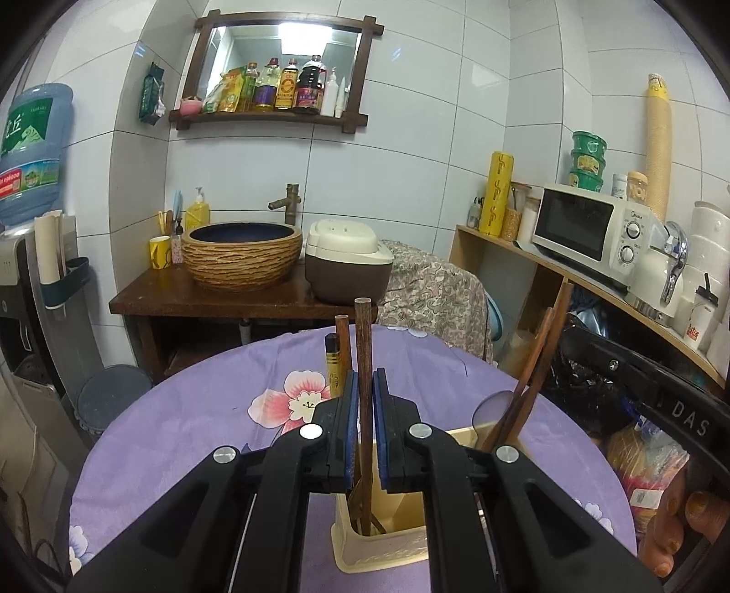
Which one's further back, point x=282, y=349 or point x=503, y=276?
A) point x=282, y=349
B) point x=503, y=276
B
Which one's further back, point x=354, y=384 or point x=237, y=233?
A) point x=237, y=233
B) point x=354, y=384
A
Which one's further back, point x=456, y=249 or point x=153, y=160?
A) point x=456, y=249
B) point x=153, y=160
A
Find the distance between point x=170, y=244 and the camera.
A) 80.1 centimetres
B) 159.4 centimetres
A
